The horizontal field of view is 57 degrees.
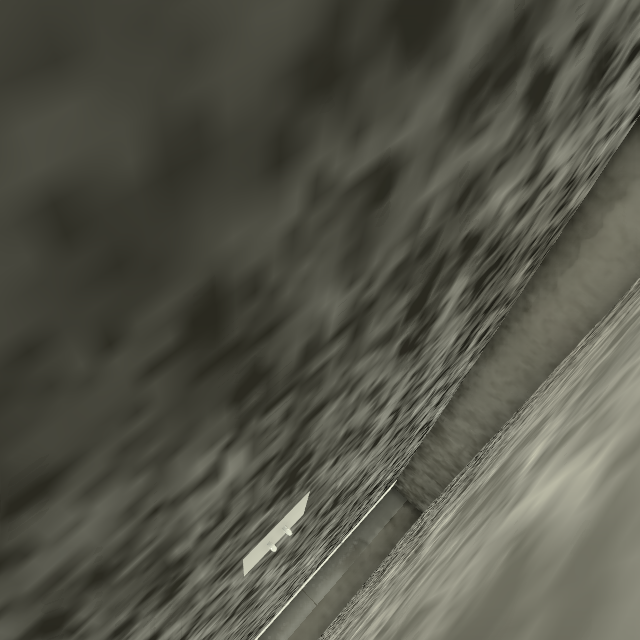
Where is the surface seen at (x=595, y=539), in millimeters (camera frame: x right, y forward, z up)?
(48, 103, -38)

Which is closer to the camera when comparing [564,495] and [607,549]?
[607,549]

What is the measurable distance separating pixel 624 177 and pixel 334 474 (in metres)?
0.43

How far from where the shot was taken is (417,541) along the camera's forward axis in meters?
0.65

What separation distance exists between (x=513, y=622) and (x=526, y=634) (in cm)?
1.2

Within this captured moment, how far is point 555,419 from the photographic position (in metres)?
0.32

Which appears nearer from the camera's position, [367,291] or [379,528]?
[367,291]

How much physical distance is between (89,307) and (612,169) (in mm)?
630

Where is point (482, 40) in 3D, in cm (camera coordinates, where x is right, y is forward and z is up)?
(5.0, 18.3, 8.7)

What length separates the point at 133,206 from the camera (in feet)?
0.36

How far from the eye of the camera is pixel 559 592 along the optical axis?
0.10 m

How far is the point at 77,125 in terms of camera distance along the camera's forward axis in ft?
0.30

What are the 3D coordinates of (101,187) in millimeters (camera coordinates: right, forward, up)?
(-38, 102, 23)

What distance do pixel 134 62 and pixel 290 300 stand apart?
0.12m

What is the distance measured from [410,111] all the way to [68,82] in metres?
0.12

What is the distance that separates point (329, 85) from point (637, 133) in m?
0.56

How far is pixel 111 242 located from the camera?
113 millimetres

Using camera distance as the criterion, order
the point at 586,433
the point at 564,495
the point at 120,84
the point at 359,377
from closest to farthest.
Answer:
the point at 120,84, the point at 564,495, the point at 586,433, the point at 359,377

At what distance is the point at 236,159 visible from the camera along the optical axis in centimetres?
12.6

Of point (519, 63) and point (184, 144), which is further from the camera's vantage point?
point (519, 63)

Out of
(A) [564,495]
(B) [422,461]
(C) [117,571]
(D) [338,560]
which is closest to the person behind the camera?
(A) [564,495]

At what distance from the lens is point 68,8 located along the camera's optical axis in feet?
0.25

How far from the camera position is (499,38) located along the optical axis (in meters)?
0.19
